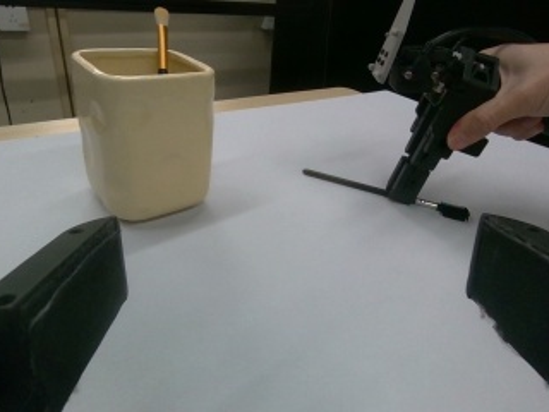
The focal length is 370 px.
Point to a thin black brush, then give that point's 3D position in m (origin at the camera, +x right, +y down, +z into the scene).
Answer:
[374, 187], at (0.098, -0.018, 0.370)

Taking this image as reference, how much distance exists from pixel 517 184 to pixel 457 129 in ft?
0.638

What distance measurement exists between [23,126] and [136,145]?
301 millimetres

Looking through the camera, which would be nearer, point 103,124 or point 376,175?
point 103,124

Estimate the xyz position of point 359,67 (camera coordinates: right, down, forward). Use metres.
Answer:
(0.320, -0.525, 1.424)

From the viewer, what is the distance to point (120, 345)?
192 mm

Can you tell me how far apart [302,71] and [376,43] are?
31.8cm

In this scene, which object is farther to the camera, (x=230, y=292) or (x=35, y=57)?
(x=35, y=57)

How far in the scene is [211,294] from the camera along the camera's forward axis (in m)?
0.231

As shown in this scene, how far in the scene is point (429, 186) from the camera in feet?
1.308

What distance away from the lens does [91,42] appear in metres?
1.303

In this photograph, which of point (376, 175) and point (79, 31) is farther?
point (79, 31)

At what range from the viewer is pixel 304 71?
1533 millimetres

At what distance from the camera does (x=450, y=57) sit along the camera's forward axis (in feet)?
0.941

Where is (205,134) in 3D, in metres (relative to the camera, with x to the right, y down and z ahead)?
(-0.051, -0.052, 0.272)

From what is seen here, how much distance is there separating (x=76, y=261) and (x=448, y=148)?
305 millimetres

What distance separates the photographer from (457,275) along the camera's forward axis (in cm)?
28.0

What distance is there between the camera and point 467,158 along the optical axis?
477 millimetres
